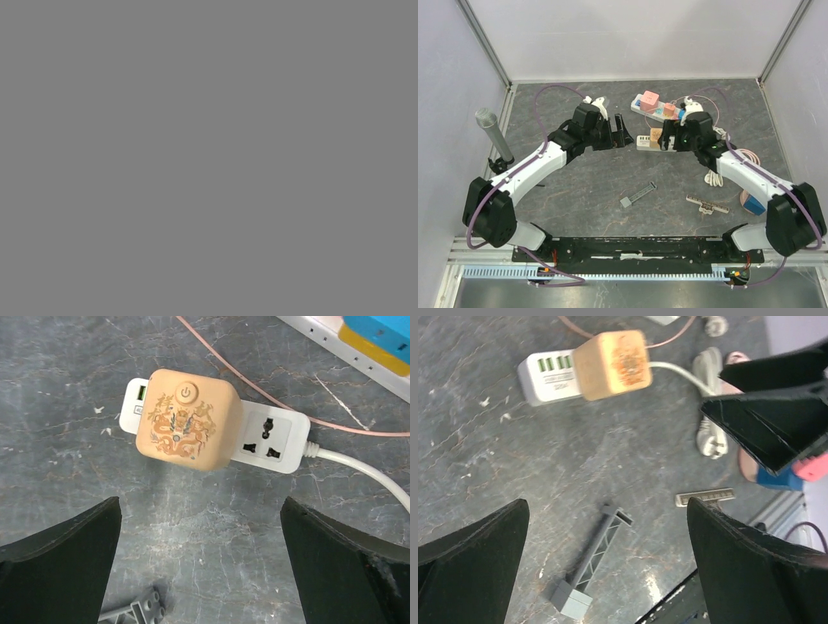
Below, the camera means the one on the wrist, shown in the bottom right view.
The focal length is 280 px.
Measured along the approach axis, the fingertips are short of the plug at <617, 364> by 16 cm.
